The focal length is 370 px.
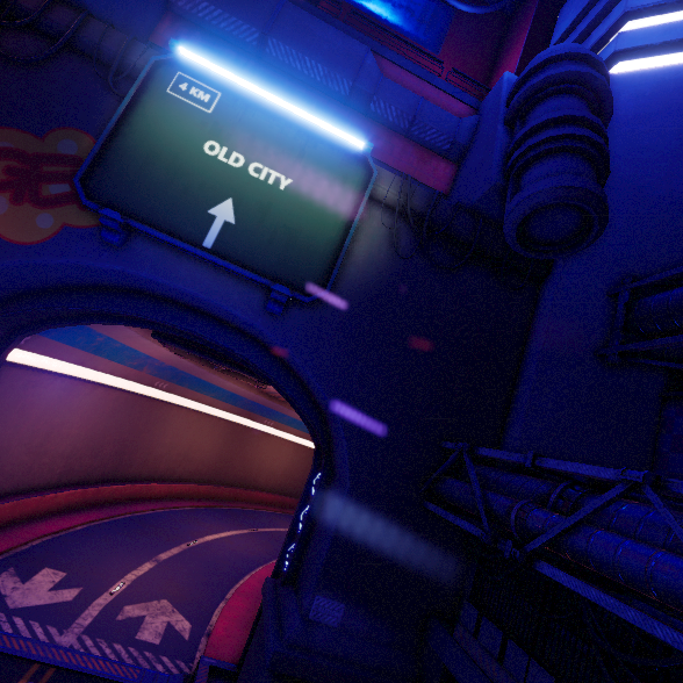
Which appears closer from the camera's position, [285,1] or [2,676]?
[2,676]

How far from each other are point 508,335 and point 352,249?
254 inches

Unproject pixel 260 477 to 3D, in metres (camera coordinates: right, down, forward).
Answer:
(-9.32, 15.79, 42.54)

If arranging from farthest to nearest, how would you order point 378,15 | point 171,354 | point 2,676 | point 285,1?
1. point 378,15
2. point 171,354
3. point 285,1
4. point 2,676

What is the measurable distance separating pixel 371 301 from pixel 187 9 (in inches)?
547

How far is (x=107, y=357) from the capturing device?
68.9 ft

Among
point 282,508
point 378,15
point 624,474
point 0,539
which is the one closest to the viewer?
point 624,474

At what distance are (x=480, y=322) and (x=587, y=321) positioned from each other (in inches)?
132

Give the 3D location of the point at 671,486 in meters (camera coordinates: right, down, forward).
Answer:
(4.86, 2.14, 5.45)

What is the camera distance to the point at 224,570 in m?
22.6

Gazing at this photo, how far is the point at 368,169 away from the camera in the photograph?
41.6 ft

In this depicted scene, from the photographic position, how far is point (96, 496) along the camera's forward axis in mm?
24416

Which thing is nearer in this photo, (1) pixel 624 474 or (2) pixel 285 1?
(1) pixel 624 474

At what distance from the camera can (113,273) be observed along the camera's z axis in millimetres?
11418

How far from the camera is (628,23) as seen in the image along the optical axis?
1716 cm

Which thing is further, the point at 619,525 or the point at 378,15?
the point at 378,15

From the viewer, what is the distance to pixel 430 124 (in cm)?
1622

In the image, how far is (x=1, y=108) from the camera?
1093 centimetres

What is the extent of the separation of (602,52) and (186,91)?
1840 centimetres

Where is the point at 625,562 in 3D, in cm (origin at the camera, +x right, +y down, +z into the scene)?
(428, 334, 555)

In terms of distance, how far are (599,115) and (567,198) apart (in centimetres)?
567

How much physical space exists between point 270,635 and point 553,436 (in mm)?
10152

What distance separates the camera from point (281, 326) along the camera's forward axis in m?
11.7
